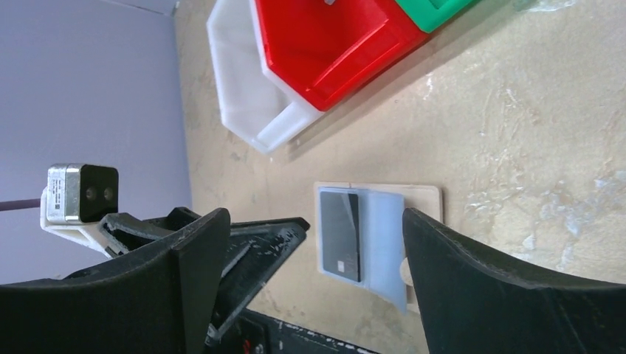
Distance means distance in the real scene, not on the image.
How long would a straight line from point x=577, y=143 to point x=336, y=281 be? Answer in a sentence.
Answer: From point x=577, y=143 to point x=336, y=281 it is 0.250 meters.
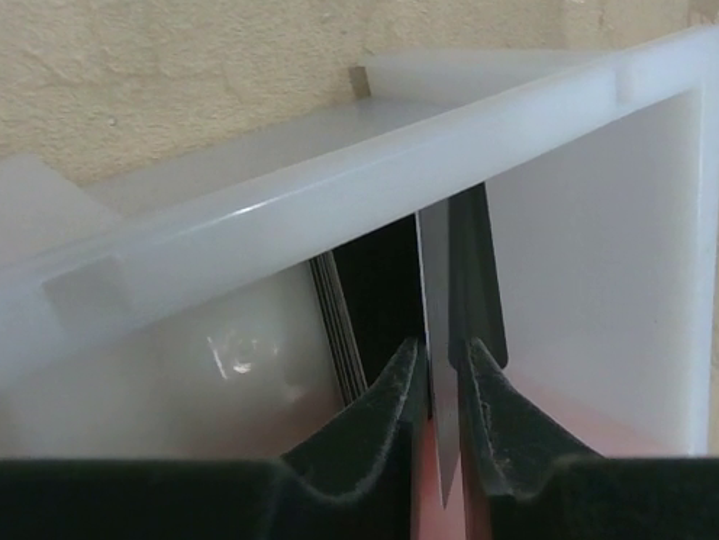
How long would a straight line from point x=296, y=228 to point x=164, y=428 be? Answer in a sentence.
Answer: From point x=296, y=228 to point x=164, y=428 it is 0.101 meters.
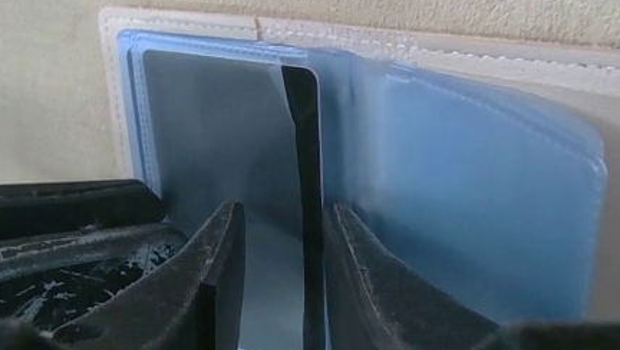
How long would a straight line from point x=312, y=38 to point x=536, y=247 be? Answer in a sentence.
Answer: From point x=312, y=38 to point x=536, y=247 it is 0.066 meters.
